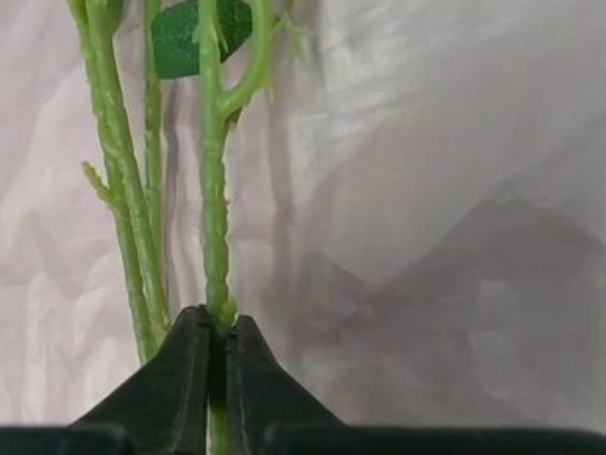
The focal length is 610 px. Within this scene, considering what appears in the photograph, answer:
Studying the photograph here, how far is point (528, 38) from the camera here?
124mm

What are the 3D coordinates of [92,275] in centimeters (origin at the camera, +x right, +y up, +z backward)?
(-6.9, -1.6, -19.5)

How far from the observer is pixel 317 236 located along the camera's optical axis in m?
0.149

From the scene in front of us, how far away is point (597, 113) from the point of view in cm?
11.8

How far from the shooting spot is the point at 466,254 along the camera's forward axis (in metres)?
0.130

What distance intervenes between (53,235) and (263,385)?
14.0cm

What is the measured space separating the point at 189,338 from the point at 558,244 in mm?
73

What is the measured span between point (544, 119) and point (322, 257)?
0.182ft

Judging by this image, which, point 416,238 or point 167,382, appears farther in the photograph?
point 416,238

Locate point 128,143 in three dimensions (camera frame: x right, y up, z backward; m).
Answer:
(-0.048, 0.023, -0.166)

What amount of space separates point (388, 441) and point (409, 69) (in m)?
0.114

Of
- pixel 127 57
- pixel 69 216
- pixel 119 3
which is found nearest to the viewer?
pixel 119 3

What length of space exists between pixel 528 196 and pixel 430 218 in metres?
0.020

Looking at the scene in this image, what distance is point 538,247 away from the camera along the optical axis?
12.3cm

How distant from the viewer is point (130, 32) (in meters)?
0.181

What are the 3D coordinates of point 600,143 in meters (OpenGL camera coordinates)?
(0.053, 0.015, -0.118)

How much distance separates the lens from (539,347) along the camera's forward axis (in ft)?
0.400

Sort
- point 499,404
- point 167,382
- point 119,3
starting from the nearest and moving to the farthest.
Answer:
1. point 167,382
2. point 499,404
3. point 119,3

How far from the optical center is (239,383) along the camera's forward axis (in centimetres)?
9.5

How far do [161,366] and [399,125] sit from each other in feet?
0.241

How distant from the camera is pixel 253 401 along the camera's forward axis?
8.9 centimetres

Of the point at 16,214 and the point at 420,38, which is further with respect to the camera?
the point at 16,214

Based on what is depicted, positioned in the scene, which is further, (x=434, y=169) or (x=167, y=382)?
(x=434, y=169)
